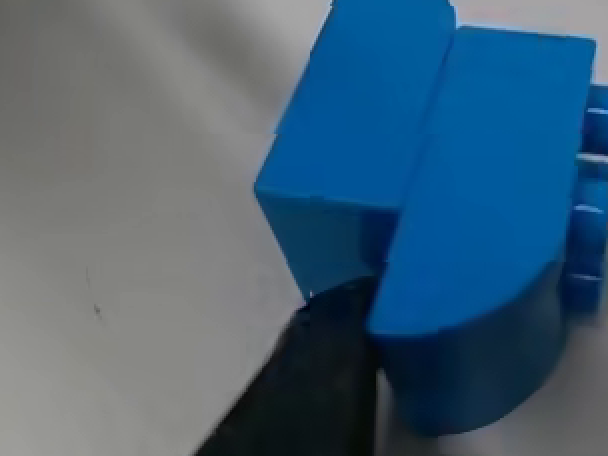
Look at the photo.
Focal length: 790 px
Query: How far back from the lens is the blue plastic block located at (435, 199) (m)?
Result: 0.088 m
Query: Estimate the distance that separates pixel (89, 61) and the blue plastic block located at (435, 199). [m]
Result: 0.100 m
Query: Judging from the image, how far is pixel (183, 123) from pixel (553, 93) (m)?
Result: 0.075 m
